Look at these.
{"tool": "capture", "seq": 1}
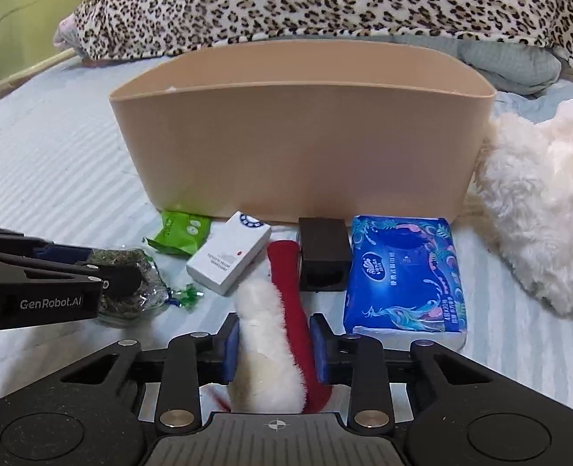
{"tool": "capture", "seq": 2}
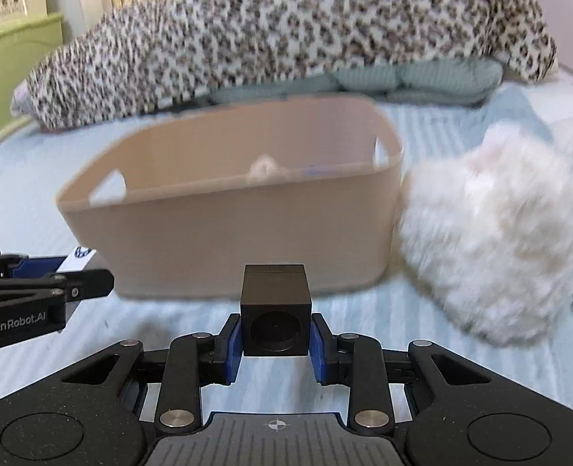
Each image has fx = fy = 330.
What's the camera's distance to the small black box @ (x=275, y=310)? Its depth is about 118 millimeters.
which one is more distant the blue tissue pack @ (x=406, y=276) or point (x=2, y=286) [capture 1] The blue tissue pack @ (x=406, y=276), by depth.
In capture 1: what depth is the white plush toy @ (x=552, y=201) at I'd say 169 millimeters.
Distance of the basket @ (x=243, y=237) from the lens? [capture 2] 229 millimeters, roughly.
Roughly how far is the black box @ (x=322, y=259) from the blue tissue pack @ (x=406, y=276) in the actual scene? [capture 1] About 52 millimeters apart.
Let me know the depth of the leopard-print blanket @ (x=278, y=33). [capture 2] Looks like 590 millimeters.
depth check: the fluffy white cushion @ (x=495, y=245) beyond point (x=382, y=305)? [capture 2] No
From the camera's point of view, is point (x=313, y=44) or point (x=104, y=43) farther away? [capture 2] Looks like point (x=104, y=43).
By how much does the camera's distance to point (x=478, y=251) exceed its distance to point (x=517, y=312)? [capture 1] 41 millimeters more distance.
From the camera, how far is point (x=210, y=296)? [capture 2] 277 millimeters from the camera.
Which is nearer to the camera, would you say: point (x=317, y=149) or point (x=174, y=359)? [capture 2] Point (x=174, y=359) is closest.
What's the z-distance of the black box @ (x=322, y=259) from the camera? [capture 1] It's 201 millimeters away.
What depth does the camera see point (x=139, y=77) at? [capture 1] About 270 millimeters from the camera.
